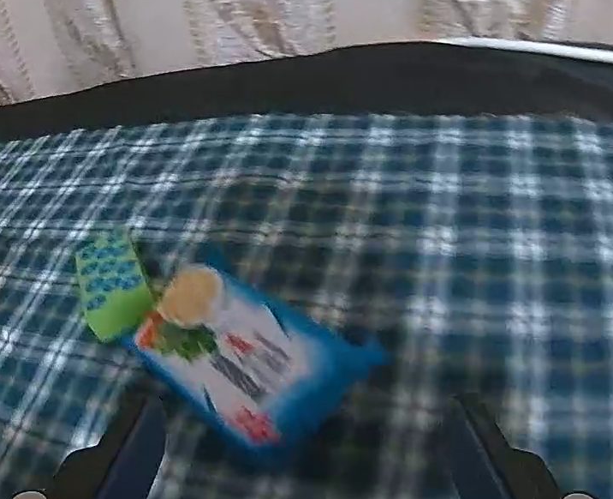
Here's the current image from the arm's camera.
1. For this image, is pixel x=529, y=93 less than 10 centimetres away from the camera?
Nope.
2. Tell me how far it is between pixel x=22, y=213 and pixel x=519, y=27. (Unit: cm)
Approximately 35 centimetres.
3. Can you measure pixel x=86, y=332 to pixel x=591, y=381, in cm?
Approximately 21 centimetres.
4. does pixel x=591, y=381 sit closer to the lens than pixel x=22, y=213 does
Yep.
5. What is the depth value of pixel x=397, y=133, in cm?
Approximately 28 centimetres.
6. Pixel x=86, y=332 — depth, in cm?
Approximately 22 centimetres.
7. Please determine how far apart pixel x=315, y=428 and pixel x=529, y=93 are. (Unit: cm)
Approximately 23 centimetres.
8. How far away from the viewer does pixel x=519, y=27 sit, in cm?
Approximately 31 centimetres.
